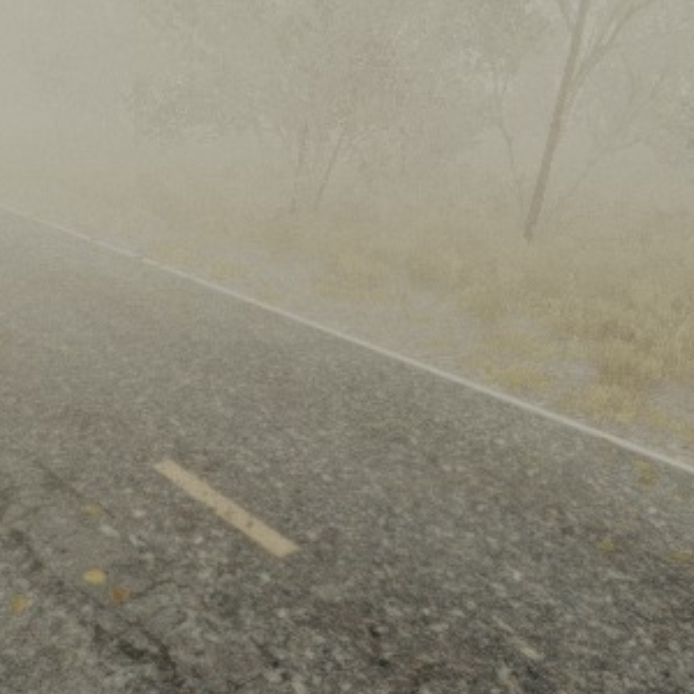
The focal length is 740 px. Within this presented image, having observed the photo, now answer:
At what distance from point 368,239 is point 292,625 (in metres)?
10.5

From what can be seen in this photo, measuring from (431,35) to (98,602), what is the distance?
17.0 metres

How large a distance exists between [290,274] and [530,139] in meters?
22.6

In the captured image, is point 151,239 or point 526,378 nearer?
point 526,378

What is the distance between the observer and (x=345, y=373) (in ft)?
25.5

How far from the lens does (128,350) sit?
7779 millimetres

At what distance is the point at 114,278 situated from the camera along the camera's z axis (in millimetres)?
10498

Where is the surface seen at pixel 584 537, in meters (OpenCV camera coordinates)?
(1.61, 1.34, 5.16)

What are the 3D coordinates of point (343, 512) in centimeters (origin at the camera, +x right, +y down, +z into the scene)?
(-3, 118, 513)

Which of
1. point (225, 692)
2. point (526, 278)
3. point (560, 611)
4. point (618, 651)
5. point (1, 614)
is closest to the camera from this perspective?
point (225, 692)

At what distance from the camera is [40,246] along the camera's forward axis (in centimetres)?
1198

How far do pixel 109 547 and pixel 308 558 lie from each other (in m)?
1.28

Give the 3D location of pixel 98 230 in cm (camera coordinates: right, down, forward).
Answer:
(-483, -216, 1439)

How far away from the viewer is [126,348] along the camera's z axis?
7838 mm

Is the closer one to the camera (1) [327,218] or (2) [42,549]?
(2) [42,549]

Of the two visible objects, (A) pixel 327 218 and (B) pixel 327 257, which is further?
(A) pixel 327 218

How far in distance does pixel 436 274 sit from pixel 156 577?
8.47m

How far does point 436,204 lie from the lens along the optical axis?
726 inches

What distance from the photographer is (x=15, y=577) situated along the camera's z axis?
411 centimetres

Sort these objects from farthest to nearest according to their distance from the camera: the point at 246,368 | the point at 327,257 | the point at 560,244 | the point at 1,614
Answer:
the point at 560,244, the point at 327,257, the point at 246,368, the point at 1,614

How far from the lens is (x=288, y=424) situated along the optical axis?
21.0 ft

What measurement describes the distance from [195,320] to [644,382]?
5.11 meters

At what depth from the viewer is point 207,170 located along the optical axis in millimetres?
21469
